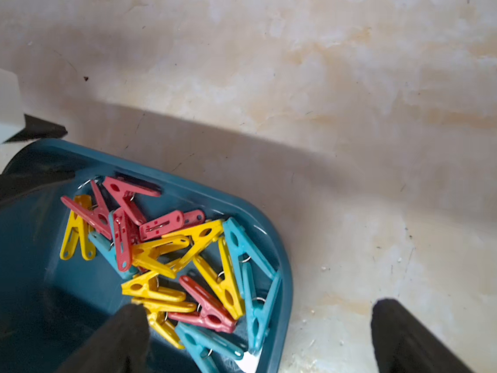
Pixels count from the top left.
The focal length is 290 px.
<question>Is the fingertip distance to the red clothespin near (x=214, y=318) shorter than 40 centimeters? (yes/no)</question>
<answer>Yes</answer>
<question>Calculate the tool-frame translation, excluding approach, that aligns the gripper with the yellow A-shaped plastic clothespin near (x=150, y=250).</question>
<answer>Left 9.0 centimeters / down 8.9 centimeters</answer>
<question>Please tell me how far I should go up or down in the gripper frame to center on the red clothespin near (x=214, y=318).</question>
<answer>Down 12.1 centimeters</answer>
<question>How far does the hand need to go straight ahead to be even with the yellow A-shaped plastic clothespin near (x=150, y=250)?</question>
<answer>12.7 centimeters</answer>
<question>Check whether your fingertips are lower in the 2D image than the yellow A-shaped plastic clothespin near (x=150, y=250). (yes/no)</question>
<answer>Yes</answer>
